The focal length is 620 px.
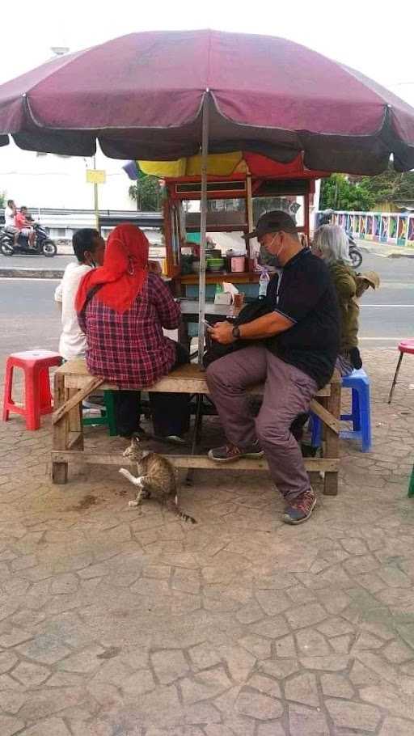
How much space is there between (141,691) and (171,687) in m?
0.10

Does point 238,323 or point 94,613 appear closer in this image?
point 94,613

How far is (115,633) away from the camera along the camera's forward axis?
242cm

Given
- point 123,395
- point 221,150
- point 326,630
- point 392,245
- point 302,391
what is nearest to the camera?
point 326,630

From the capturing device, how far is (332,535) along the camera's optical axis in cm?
315

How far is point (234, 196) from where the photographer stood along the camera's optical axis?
5430 mm

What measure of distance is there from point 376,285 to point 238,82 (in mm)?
2222

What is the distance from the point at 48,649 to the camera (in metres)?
2.32

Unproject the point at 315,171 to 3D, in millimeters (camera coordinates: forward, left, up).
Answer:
(5445, -961, 1741)

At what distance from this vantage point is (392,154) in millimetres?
3703

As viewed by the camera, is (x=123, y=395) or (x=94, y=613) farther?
(x=123, y=395)

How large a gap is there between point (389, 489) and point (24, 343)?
17.0 ft

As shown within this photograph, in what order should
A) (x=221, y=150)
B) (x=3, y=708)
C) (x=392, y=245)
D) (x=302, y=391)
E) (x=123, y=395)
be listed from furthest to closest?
1. (x=392, y=245)
2. (x=221, y=150)
3. (x=123, y=395)
4. (x=302, y=391)
5. (x=3, y=708)

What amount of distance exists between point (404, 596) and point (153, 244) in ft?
54.5

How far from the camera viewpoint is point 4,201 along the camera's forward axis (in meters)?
23.2

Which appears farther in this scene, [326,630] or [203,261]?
[203,261]

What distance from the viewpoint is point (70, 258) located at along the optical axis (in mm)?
17891

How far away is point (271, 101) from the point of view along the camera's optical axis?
8.48 ft

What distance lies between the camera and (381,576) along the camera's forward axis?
2.82 metres

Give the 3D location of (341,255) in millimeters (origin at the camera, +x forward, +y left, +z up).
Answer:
(4262, -932, 775)

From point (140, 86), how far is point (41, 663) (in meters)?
2.35

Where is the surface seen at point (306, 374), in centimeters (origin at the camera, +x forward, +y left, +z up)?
(328, -53, -4)

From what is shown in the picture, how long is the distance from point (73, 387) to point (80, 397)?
0.10 metres
